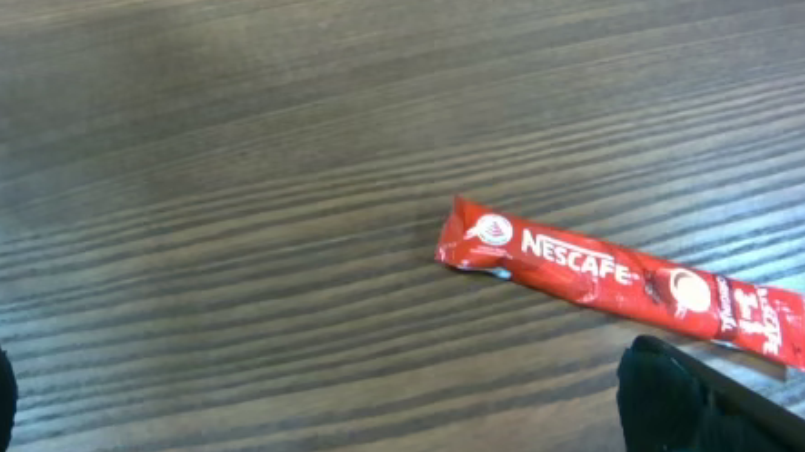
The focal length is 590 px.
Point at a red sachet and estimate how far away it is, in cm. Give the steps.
Position in the image: (566, 264)
Edge pixels: (626, 314), (643, 255)
Size in pixels = sqrt((643 - 626)^2 + (314 - 255)^2) = 61 px
Actual size ≈ 2.7 cm
Distance = focal length * actual size / size in pixels = 590 * 2.7 / 61 = 26.1 cm
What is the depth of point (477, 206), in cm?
25.6
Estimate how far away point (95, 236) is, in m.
0.255
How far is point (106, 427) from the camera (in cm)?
21.8
